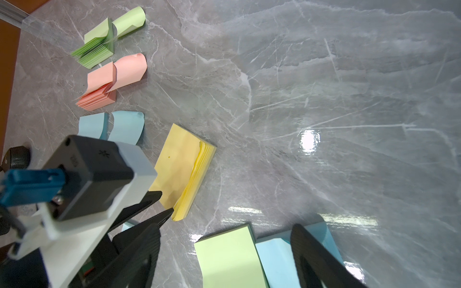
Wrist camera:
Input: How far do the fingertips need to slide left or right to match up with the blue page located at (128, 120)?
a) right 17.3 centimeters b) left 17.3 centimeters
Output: b
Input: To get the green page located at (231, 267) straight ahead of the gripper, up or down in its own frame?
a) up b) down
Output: b
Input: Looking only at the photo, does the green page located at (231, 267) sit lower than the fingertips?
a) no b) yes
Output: b
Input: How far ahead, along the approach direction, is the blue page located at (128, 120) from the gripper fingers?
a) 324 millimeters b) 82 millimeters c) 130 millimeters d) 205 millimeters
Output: d
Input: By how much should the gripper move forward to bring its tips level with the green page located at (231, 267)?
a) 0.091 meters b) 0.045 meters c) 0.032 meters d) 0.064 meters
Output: b
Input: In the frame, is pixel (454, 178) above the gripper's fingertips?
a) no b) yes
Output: b
